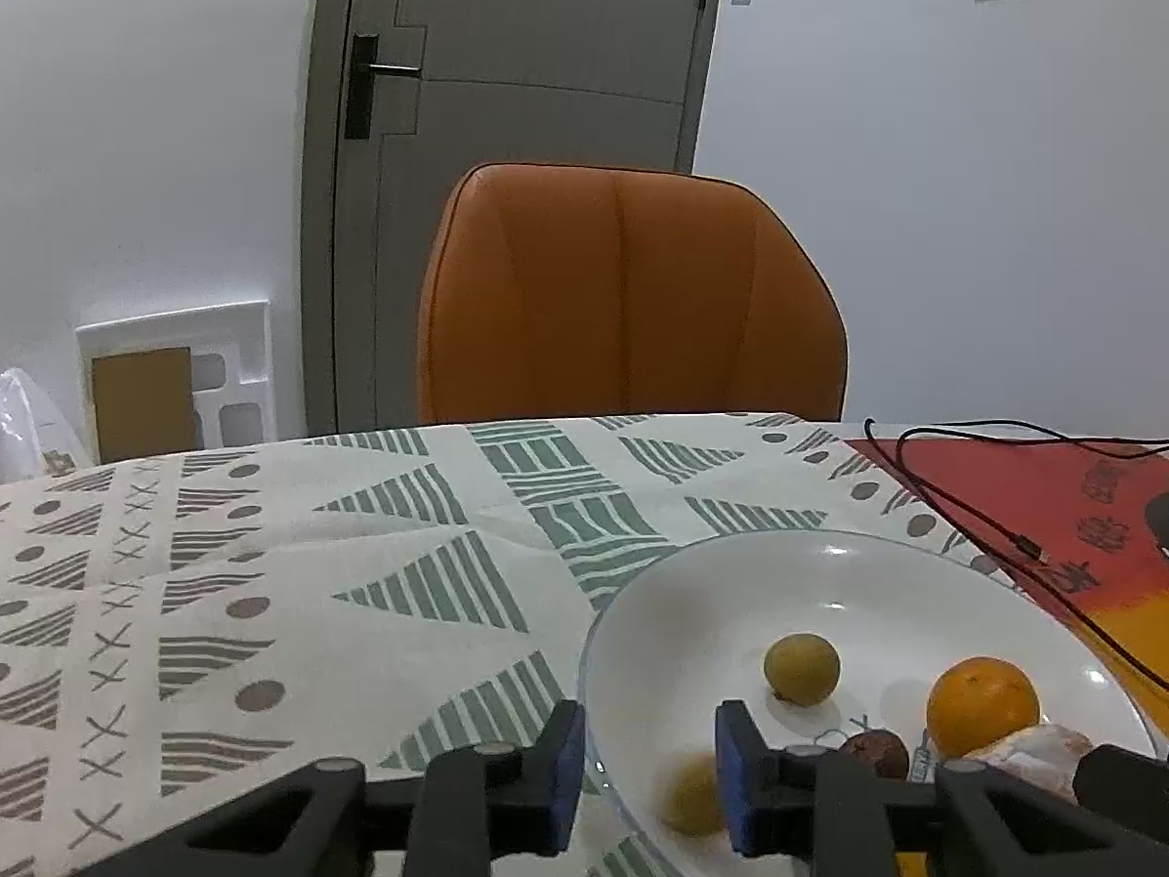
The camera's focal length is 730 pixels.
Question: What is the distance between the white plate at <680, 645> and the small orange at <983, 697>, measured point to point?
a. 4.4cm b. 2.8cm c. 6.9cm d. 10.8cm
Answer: d.

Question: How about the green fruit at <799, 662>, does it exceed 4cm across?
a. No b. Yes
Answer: a.

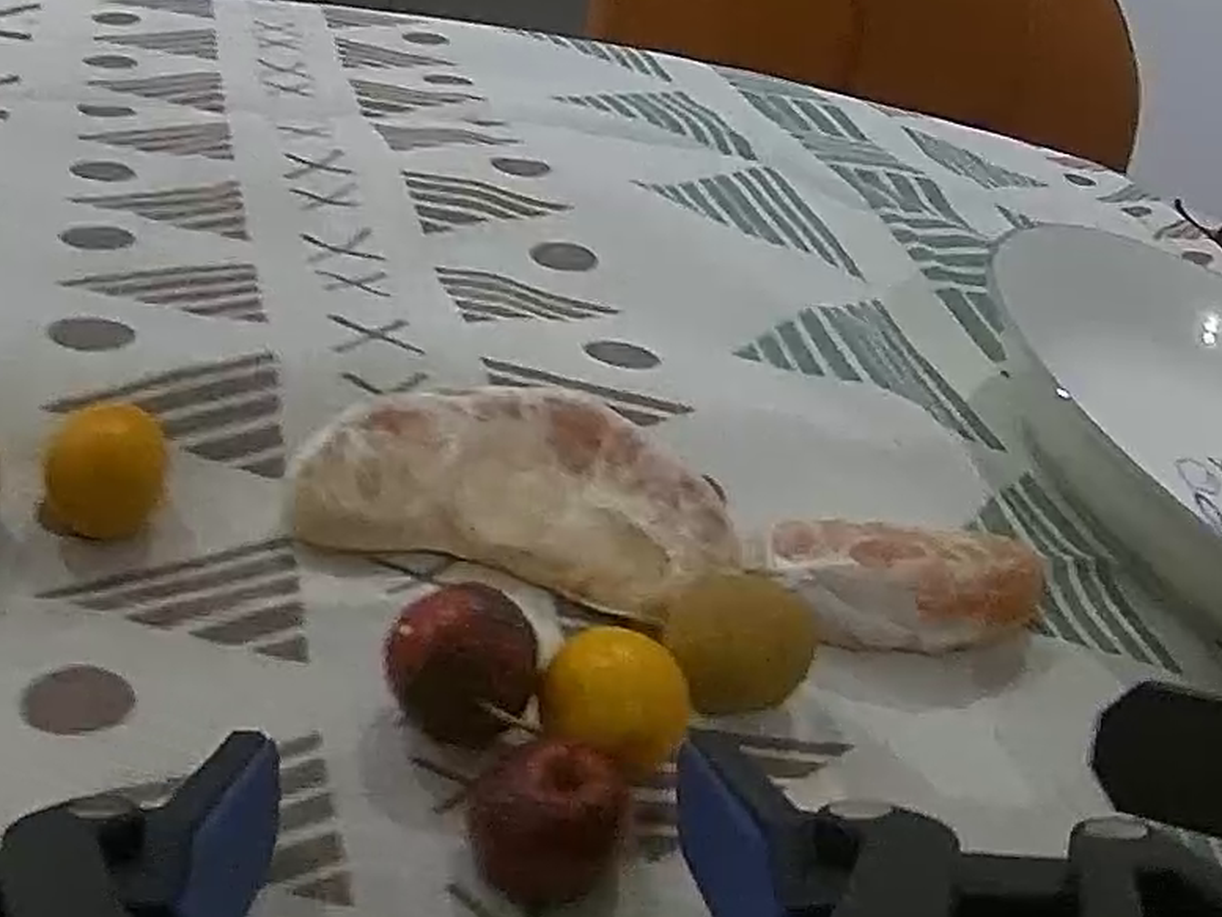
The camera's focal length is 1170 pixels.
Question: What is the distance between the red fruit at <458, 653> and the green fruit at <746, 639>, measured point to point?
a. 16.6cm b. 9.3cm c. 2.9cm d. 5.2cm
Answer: d.

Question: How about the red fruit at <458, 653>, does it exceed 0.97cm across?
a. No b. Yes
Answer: b.

